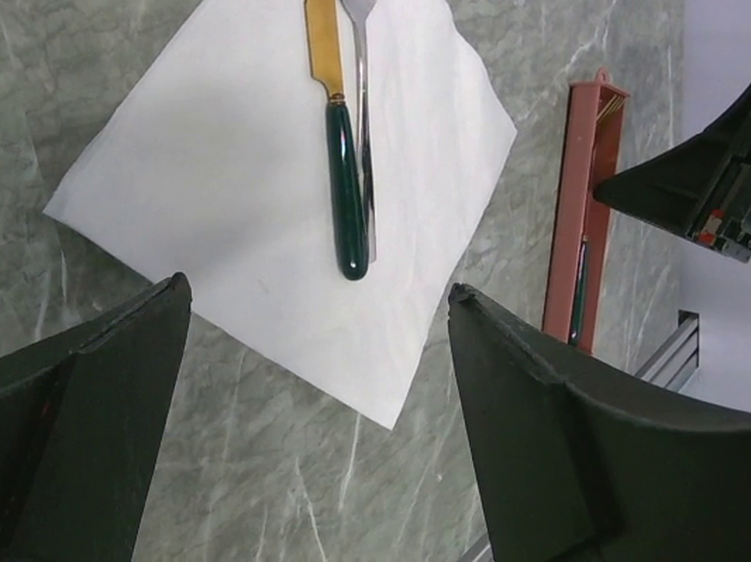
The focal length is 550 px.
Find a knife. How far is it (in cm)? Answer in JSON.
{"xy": [327, 69], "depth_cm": 24.6}
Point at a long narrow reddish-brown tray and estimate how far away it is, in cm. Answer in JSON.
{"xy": [596, 100], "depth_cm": 38.6}
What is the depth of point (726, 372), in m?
0.660
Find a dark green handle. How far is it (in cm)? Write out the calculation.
Pixel: (351, 245)
Opposite edges: (336, 100), (355, 279)
Apparent size = √((355 − 336)² + (279 − 100)²) = 180 px
Real size ≈ 8.4 cm
Distance from the camera = focal length × real size / apparent size = 550 × 8.4 / 180 = 25.7 cm
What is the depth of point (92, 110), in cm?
18.7
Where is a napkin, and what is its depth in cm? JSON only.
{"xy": [202, 180], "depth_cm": 21.6}
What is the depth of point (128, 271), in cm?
20.1
